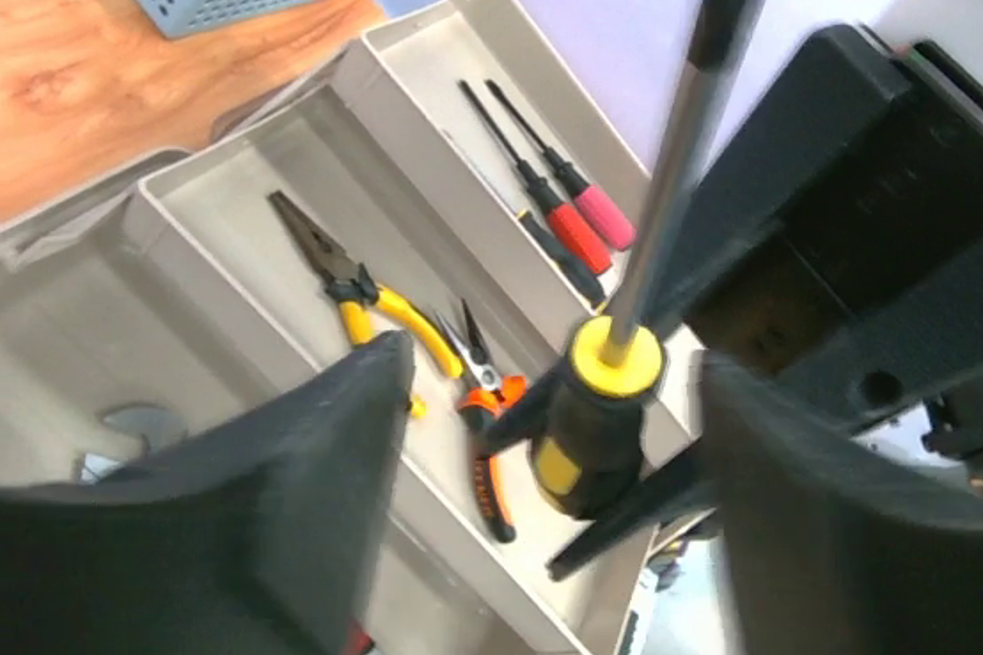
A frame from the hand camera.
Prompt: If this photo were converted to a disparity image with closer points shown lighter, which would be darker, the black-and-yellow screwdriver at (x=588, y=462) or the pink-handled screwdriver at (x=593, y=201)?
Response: the pink-handled screwdriver

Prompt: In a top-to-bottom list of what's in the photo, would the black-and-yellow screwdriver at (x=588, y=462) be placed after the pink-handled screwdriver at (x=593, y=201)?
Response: yes

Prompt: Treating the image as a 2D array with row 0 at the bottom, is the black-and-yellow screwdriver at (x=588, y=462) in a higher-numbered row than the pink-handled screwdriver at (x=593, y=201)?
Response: no

